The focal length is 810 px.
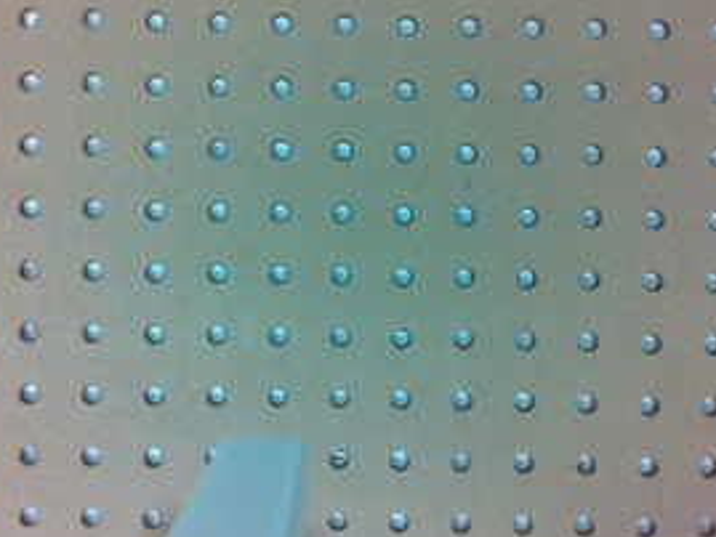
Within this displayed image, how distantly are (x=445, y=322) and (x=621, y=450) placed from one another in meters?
0.089

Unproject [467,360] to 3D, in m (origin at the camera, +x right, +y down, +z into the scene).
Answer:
(0.045, 0.038, 0.336)

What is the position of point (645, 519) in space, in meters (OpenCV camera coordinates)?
(0.118, 0.103, 0.342)

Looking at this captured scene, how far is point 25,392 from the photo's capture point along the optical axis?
1.097 ft

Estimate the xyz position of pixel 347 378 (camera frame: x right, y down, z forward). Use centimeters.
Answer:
(-0.4, 4.5, 33.6)

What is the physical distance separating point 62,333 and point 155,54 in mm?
119

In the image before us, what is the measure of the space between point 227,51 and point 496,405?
181 mm

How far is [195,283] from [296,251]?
0.142 feet

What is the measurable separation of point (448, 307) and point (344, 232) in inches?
2.06

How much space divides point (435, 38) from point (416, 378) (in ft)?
0.455

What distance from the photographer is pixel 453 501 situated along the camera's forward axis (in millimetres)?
339

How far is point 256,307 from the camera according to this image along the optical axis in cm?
33.3

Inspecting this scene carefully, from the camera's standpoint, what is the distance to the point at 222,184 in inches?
13.01

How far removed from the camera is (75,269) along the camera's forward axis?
13.04 inches

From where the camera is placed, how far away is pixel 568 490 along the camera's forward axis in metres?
0.340

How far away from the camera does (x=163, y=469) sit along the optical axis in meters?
0.336

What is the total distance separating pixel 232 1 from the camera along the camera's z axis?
326 millimetres

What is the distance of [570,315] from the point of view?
0.336m
